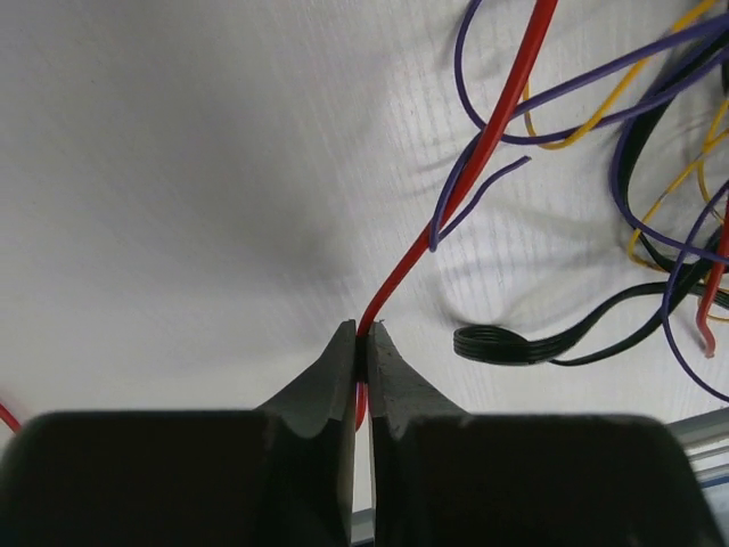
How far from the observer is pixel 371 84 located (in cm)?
12.1

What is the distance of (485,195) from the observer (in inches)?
5.79

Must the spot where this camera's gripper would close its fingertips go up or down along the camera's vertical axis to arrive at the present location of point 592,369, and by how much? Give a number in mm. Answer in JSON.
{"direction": "down", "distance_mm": 24}

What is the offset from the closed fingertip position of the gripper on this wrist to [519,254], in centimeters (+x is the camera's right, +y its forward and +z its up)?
(6.4, 1.6, 2.8)

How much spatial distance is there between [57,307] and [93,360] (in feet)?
0.10

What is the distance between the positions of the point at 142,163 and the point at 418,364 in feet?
0.44

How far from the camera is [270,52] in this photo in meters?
0.11

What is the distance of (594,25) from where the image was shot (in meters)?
0.12

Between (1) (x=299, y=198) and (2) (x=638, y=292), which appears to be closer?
(1) (x=299, y=198)

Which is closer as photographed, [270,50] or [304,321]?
[270,50]

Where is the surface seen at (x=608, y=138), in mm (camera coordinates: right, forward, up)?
(81, 137, 46)

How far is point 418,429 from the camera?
1.44 inches

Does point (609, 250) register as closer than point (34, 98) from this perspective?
No

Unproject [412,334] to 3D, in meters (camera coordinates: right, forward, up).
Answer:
(0.025, 0.188, -0.021)

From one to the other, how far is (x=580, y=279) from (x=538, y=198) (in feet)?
0.15

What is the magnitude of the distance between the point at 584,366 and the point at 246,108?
190mm

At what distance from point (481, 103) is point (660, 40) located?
0.05m

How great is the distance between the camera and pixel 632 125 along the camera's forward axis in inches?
5.28

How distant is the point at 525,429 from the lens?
34 mm

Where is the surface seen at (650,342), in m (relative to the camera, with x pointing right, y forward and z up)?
(0.141, 0.206, -0.027)

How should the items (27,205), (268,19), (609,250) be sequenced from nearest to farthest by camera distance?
1. (268,19)
2. (27,205)
3. (609,250)

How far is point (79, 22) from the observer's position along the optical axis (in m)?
0.11

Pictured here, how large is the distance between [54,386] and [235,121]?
14.0 cm

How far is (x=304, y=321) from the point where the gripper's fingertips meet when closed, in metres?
0.03

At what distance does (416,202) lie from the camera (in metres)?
0.15

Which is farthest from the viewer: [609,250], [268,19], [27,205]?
[609,250]

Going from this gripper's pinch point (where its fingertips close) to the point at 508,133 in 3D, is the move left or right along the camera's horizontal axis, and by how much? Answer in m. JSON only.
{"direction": "right", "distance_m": 0.049}
